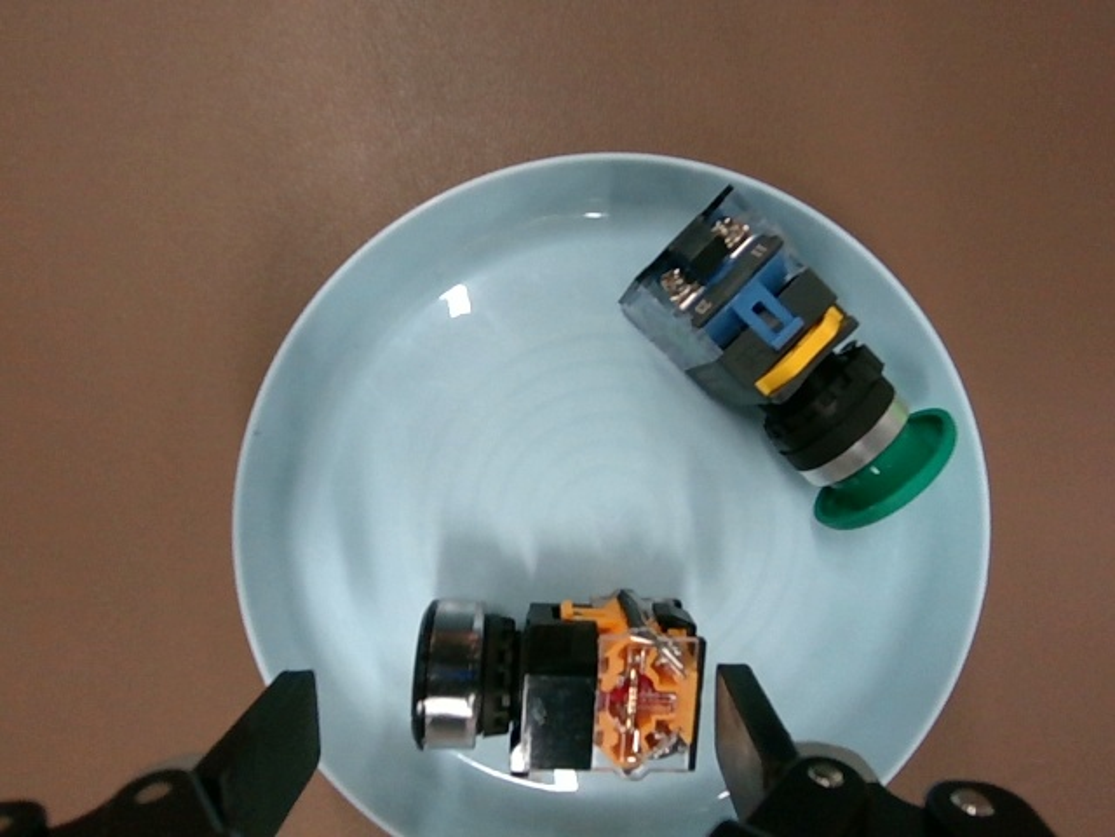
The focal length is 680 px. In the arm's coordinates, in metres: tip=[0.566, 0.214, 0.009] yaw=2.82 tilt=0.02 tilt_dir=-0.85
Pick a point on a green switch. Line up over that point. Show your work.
Green switch: at (783, 375)
Spot straight below the gripper: (520, 681)
Gap right in the image ≈ 0.059 m
Gap up in the image ≈ 0.072 m
Image right, in the arm's axes = (cos(yaw), sin(yaw)) = (cos(2.82), sin(2.82)) = (-0.949, 0.316)
Image up, in the arm's axes = (-sin(yaw), cos(yaw)) = (-0.316, -0.949)
Move = gap right · image right + gap up · image up = 0.059 · (-0.949, 0.316) + 0.072 · (-0.316, -0.949) = (-0.079, -0.050) m
New position = tip + move = (0.566, 0.214) + (-0.079, -0.050) = (0.487, 0.164) m
Length of the move = √((-0.079)² + (-0.050)²) = 0.093 m
Lined up before the move (within 0.02 m)? 0.093 ≥ 0.02, so no
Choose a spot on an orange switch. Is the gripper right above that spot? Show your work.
Orange switch: at (568, 682)
Spot straight below the gripper: (520, 681)
Gap right in the image ≈ 0.013 m
Gap up in the image ≈ 0.006 m
Image right, in the arm's axes = (cos(yaw), sin(yaw)) = (cos(2.82), sin(2.82)) = (-0.949, 0.316)
Image up, in the arm's axes = (-sin(yaw), cos(yaw)) = (-0.316, -0.949)
Move = gap right · image right + gap up · image up = 0.013 · (-0.949, 0.316) + 0.006 · (-0.316, -0.949) = (-0.014, -0.002) m
New position = tip + move = (0.566, 0.214) + (-0.014, -0.002) = (0.552, 0.212) m
Length of the move = √((-0.014)² + (-0.002)²) = 0.014 m
Lined up (within 0.02 m)? 0.014 < 0.02, so yes
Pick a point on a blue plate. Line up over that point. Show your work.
Blue plate: at (349, 435)
Spot straight below the gripper: (520, 681)
Gap right in the image ≈ -0.045 m
Gap up in the image ≈ 0.060 m
Image right, in the arm's axes = (cos(yaw), sin(yaw)) = (cos(2.82), sin(2.82)) = (-0.949, 0.316)
Image up, in the arm's axes = (-sin(yaw), cos(yaw)) = (-0.316, -0.949)
Move = gap right · image right + gap up · image up = -0.045 · (-0.949, 0.316) + 0.060 · (-0.316, -0.949) = (0.024, -0.071) m
New position = tip + move = (0.566, 0.214) + (0.024, -0.071) = (0.590, 0.143) m
Length of the move = √(0.024² + (-0.071)²) = 0.075 m
Lined up before the move (within 0.02 m)? 0.075 ≥ 0.02, so no
